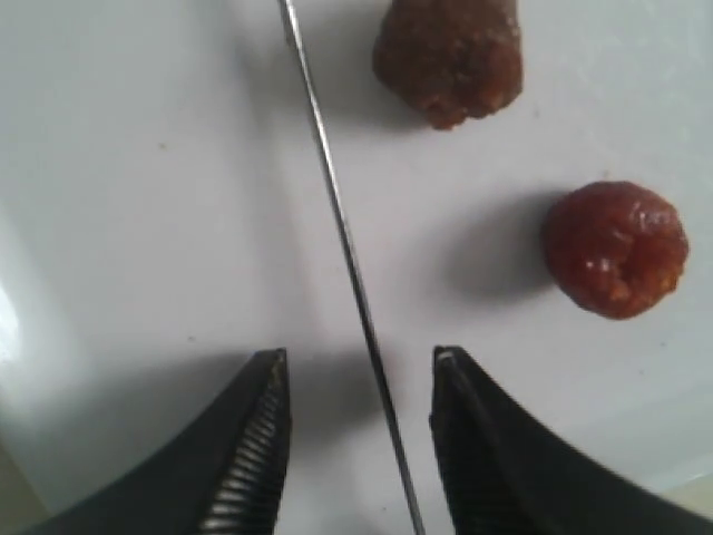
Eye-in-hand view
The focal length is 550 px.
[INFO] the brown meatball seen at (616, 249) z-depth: 10.7 centimeters
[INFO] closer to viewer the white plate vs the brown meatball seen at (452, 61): the brown meatball
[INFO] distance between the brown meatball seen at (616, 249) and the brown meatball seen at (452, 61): 5.0 centimeters
